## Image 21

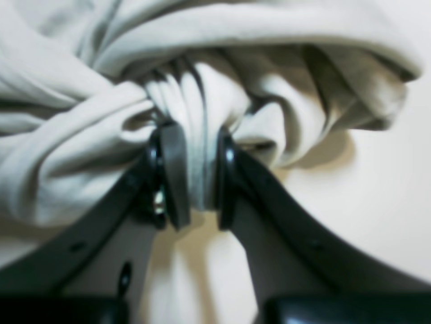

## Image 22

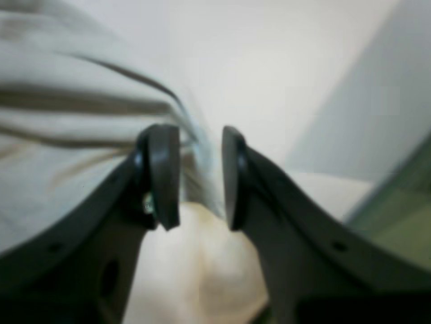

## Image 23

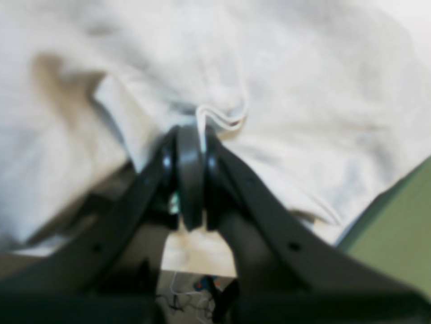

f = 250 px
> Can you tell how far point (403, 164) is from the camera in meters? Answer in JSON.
{"result_m": 0.154}
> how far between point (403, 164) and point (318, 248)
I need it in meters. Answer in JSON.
{"result_m": 0.130}
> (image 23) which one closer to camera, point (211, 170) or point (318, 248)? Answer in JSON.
{"result": "point (318, 248)"}
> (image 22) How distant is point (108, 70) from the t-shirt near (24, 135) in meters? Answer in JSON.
{"result_m": 0.063}
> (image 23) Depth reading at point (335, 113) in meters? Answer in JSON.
{"result_m": 0.137}
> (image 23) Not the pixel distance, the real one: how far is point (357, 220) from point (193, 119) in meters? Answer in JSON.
{"result_m": 0.152}
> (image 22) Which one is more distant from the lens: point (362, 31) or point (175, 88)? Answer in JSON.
{"result": "point (362, 31)"}
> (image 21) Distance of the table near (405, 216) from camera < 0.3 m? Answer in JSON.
{"result": true}
